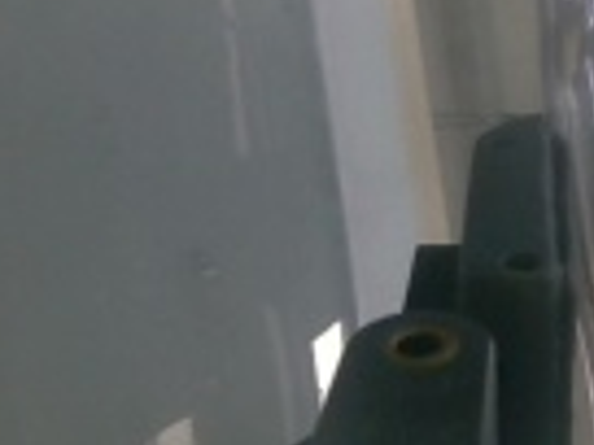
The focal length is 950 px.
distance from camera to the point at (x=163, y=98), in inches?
9.1 in
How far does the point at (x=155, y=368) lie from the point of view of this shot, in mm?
213 mm
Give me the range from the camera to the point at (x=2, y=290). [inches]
7.0 in
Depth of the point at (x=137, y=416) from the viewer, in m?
0.206 m
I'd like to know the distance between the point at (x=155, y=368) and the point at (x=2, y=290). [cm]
4.5 cm
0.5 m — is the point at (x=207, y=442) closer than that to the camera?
Yes
